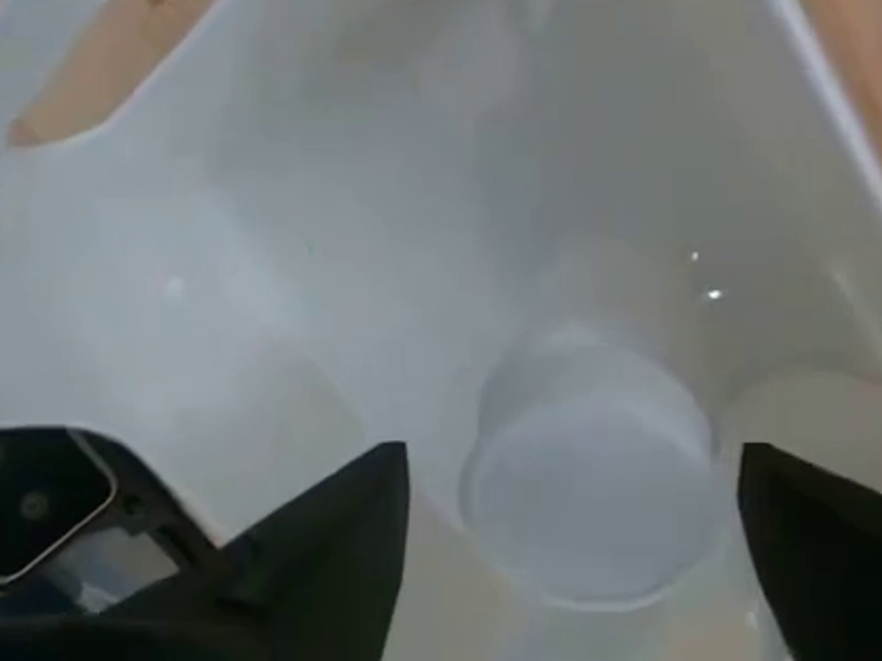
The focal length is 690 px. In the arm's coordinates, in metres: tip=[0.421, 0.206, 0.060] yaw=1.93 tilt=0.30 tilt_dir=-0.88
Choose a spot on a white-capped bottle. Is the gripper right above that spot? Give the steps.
White-capped bottle: pixel (588, 465)
Spot straight below the gripper: (583, 469)
Error right in the image ≈ 0.003 m
Error up in the image ≈ 0.010 m
Image right, in the arm's axes = (cos(yaw), sin(yaw)) = (cos(1.93), sin(1.93)) = (-0.352, 0.936)
Image up, in the arm's axes = (-sin(yaw), cos(yaw)) = (-0.936, -0.352)
Move = error right * image right + error up * image up = 0.003 * (-0.352, 0.936) + 0.010 * (-0.936, -0.352) = (-0.010, -0.001) m
Goal = tip + move = (0.421, 0.206) + (-0.010, -0.001) = (0.411, 0.205) m
Length of the move = sqrt((-0.010)^2 + (-0.001)^2) = 0.010 m
Lined up (within 0.02 m)? 0.010 < 0.02, so yes
